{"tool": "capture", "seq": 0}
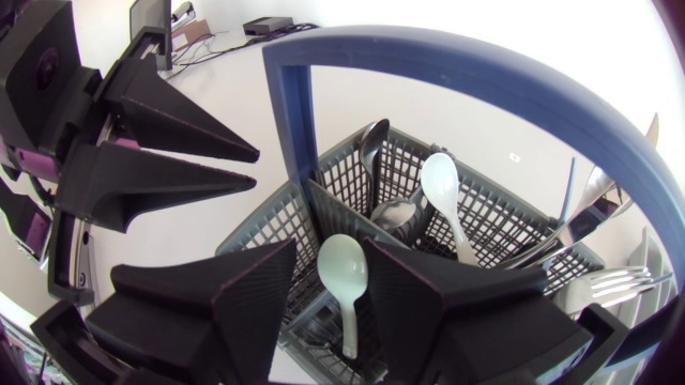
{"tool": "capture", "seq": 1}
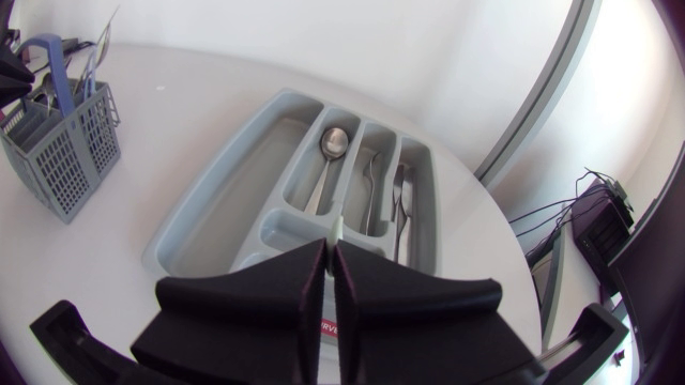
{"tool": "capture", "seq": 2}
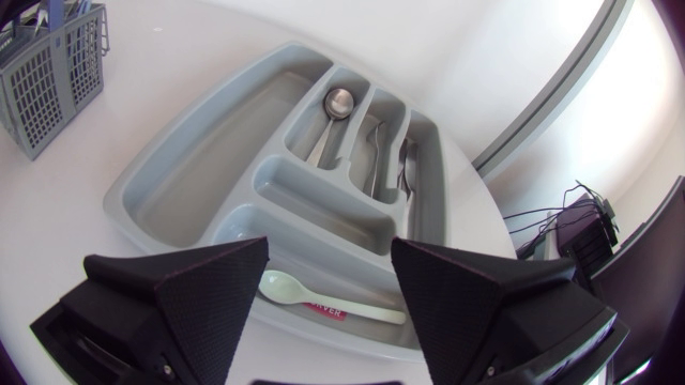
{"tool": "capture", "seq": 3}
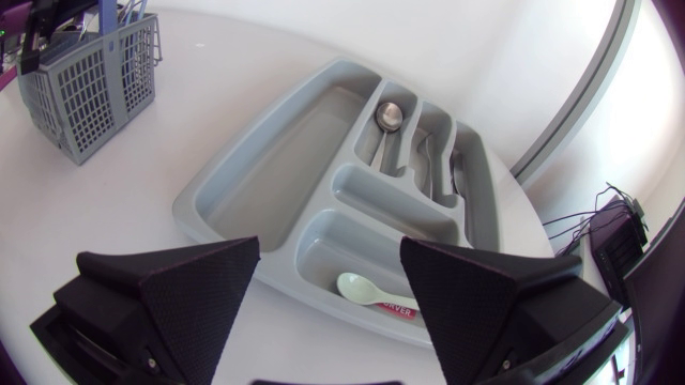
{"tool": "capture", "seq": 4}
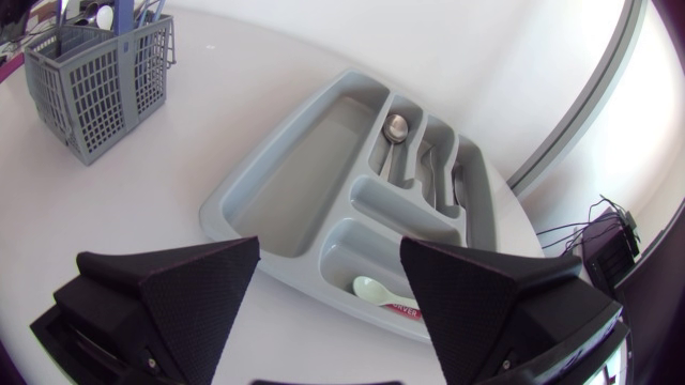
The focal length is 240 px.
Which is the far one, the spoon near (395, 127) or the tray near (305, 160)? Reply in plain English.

The spoon is the farther one.

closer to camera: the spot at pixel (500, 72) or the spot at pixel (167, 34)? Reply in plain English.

Going with the spot at pixel (167, 34).

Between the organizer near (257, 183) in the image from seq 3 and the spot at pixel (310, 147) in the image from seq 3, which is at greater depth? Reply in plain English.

The spot at pixel (310, 147) in the image from seq 3 is further away.

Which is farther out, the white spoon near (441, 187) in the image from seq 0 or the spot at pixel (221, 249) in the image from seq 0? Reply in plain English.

The white spoon near (441, 187) in the image from seq 0, I'd say.

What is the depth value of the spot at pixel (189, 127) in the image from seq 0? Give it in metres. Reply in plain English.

0.098 metres or so.

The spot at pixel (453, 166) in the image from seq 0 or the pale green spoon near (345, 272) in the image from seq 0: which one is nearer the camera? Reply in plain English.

That would be the pale green spoon near (345, 272) in the image from seq 0.

